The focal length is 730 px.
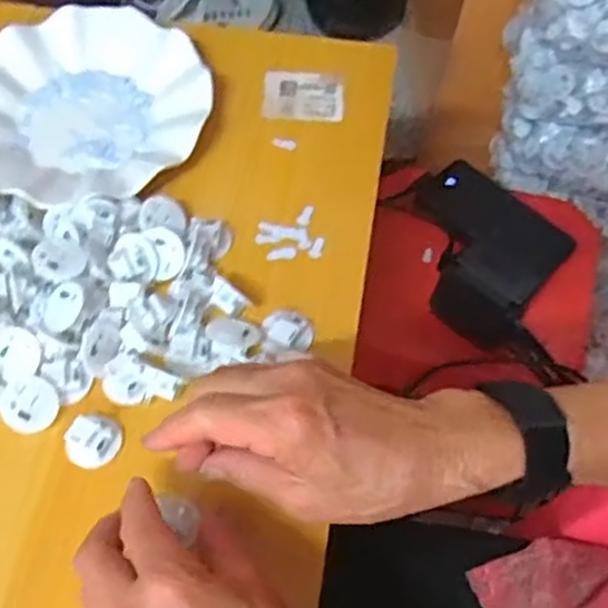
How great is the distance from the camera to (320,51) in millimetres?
595

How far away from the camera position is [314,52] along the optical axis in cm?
59.4

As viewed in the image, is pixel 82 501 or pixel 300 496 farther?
pixel 82 501

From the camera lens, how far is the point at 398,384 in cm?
72.3

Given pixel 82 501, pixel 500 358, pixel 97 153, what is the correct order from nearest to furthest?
pixel 82 501
pixel 97 153
pixel 500 358

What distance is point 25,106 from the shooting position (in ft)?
1.807

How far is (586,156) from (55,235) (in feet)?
1.995

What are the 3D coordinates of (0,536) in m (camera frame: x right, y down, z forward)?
(-0.178, 0.137, 0.397)

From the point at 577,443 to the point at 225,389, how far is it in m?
0.160

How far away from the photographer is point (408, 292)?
772mm

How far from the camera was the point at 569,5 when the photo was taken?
0.730 meters

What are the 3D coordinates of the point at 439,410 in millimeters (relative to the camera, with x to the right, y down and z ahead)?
(62, 52, 346)

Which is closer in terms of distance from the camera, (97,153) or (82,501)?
(82,501)

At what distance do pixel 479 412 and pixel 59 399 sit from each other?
24.1 centimetres

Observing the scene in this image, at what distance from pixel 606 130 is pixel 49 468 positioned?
67.8 cm

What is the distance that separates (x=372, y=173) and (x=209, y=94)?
0.130 metres

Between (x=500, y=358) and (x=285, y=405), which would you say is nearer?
(x=285, y=405)

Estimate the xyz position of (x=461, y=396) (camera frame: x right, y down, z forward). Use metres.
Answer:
(0.073, 0.046, 0.354)

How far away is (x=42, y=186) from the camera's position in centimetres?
50.5

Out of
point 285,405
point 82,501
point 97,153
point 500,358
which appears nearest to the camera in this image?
point 285,405

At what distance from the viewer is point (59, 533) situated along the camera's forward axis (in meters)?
0.412

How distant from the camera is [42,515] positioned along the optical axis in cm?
41.2

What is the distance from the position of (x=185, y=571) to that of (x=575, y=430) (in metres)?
0.185
